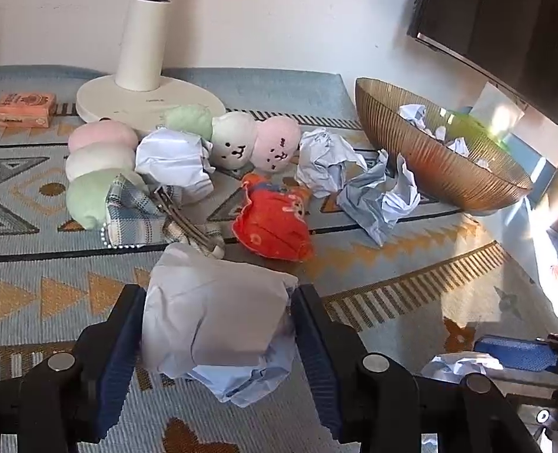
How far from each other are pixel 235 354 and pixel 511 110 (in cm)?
70.3

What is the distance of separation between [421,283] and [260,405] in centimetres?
16.9

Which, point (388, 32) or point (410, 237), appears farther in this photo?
point (388, 32)

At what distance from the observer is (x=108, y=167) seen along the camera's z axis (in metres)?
0.21

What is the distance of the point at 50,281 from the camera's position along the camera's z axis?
0.16 meters

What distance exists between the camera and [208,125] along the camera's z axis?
26.8 cm

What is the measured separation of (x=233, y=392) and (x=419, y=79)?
71.0 centimetres

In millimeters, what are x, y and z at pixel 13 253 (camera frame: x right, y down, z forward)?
(-148, 18, 164)

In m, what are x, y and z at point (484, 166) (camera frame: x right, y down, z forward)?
(0.315, -0.082, 0.480)

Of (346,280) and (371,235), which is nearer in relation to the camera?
(346,280)

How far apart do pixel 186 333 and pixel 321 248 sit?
6.87 inches

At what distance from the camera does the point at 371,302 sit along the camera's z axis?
0.24 m

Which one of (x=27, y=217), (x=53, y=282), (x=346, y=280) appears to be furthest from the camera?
(x=346, y=280)

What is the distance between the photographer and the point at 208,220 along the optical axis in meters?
0.25

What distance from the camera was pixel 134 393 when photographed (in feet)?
0.45

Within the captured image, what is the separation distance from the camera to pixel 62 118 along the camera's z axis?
0.29 metres

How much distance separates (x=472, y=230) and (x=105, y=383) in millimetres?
405

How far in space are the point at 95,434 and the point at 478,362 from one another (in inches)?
6.35

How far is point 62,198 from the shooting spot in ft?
0.69

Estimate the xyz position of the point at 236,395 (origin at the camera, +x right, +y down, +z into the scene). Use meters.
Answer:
(-0.013, 0.058, 0.114)

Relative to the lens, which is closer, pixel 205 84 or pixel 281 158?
pixel 281 158

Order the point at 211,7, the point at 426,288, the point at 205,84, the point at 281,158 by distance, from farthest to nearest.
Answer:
the point at 205,84 > the point at 211,7 > the point at 281,158 > the point at 426,288

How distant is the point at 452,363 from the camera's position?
146 mm
